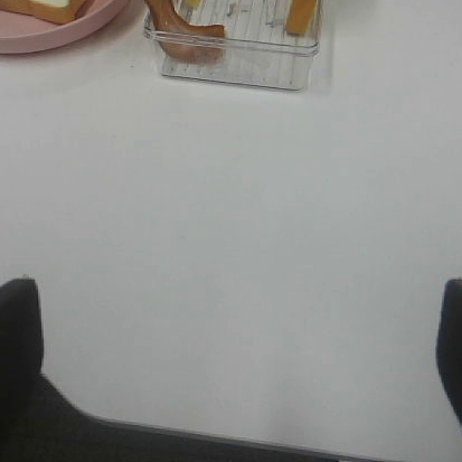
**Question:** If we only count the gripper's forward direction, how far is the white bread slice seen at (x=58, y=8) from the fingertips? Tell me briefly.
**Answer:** Something like 0.376m.

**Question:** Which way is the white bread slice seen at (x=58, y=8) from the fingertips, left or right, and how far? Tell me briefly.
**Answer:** Something like 0.141m to the left.

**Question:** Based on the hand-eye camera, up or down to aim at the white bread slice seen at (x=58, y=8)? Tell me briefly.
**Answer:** The gripper should go up.

